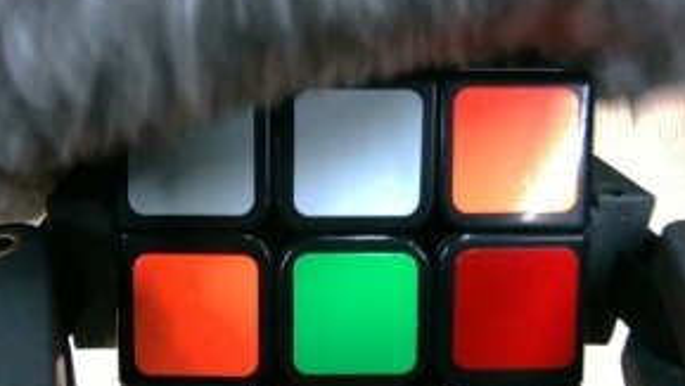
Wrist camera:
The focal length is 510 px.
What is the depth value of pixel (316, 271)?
That's 71mm.
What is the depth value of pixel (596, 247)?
That's 78mm.
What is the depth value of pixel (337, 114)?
That's 68mm.
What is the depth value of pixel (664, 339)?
That's 71mm.
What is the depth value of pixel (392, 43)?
That's 70mm.
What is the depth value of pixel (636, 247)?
That's 79mm.
